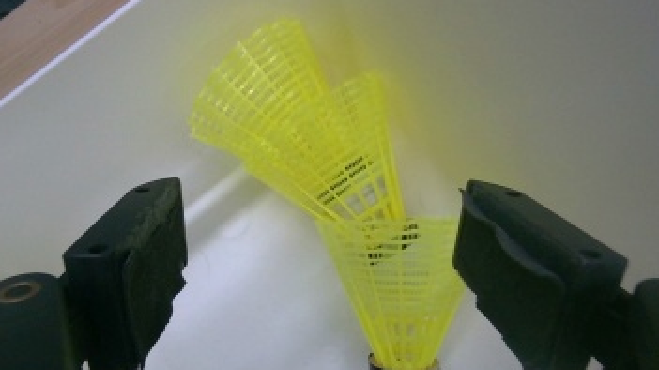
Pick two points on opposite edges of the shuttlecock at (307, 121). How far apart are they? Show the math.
Real size ≈ 7.9 cm
Edge pixels: (221, 63), (396, 180)
Size in the image = √((396 - 221)² + (180 - 63)²) = 211 px
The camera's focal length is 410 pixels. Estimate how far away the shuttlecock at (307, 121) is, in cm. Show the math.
Depth = focal length × real size / size in the image = 410 × 7.9 / 211 = 15.4 cm
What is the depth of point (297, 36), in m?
0.153
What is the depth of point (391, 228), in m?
0.153
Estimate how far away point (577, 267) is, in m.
0.075
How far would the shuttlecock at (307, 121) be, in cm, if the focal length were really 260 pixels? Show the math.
Depth = focal length × real size / size in the image = 260 × 7.9 / 211 = 9.7 cm
